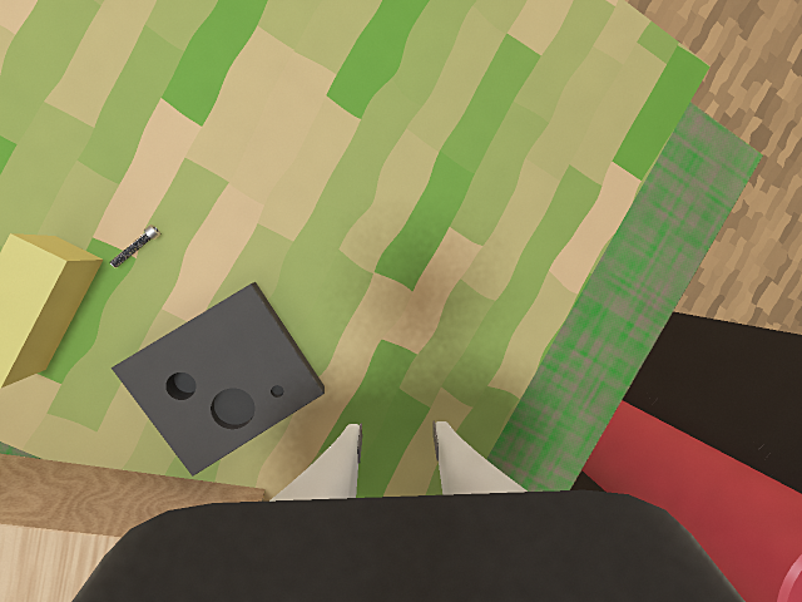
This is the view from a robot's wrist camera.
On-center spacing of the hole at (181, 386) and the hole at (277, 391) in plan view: 4.3 centimeters
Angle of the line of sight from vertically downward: 10°
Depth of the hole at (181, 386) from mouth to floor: 1.1 centimeters
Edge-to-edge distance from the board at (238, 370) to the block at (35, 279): 2.8 centimeters
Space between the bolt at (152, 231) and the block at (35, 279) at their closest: 0.4 centimeters
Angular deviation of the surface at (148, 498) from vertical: 0°
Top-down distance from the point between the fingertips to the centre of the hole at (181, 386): 9.0 centimeters
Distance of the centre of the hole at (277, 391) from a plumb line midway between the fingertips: 4.8 centimeters
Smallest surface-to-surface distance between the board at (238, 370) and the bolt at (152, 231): 3.7 centimeters
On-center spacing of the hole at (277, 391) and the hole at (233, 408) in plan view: 2.2 centimeters
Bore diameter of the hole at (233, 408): 2.0 centimeters
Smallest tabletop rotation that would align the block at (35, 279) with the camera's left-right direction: 61°
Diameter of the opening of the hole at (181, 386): 1.3 centimeters
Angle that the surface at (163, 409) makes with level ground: 0°
